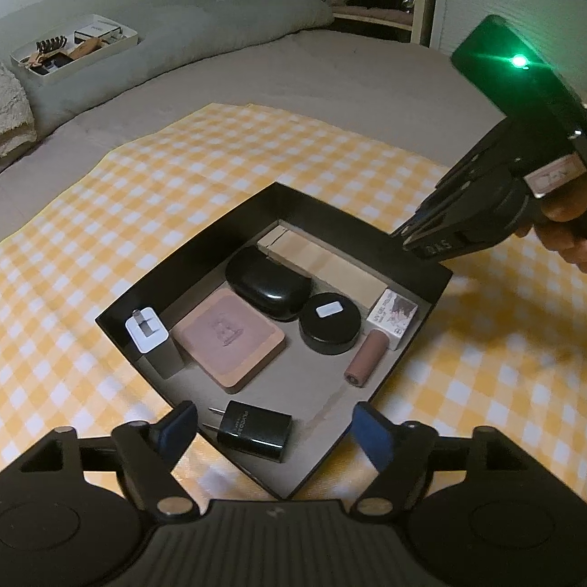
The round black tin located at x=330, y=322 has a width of 49 millimetres.
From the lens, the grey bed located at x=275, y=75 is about 661 millimetres away.
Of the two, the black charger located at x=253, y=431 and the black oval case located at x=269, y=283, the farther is the black oval case.
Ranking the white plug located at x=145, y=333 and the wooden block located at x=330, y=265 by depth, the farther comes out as the wooden block.
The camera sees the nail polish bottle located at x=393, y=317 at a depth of 257 millimetres.
